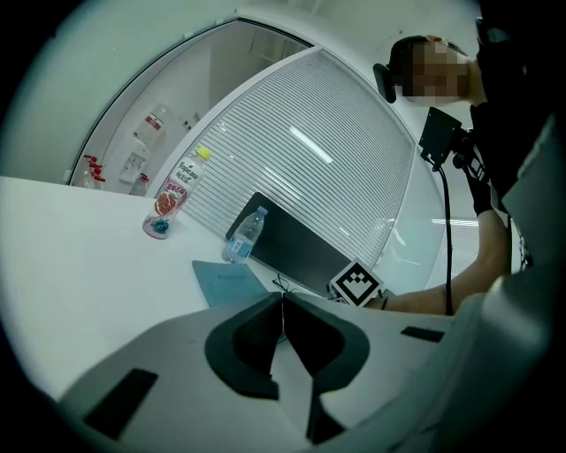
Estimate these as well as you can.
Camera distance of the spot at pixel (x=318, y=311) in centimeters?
6.5
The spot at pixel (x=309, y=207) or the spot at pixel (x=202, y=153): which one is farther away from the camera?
spot at pixel (x=309, y=207)
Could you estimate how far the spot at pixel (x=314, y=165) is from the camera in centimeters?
64.4
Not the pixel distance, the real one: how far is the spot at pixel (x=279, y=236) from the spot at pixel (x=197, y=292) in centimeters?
40.3
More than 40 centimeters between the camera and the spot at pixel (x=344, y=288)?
No.
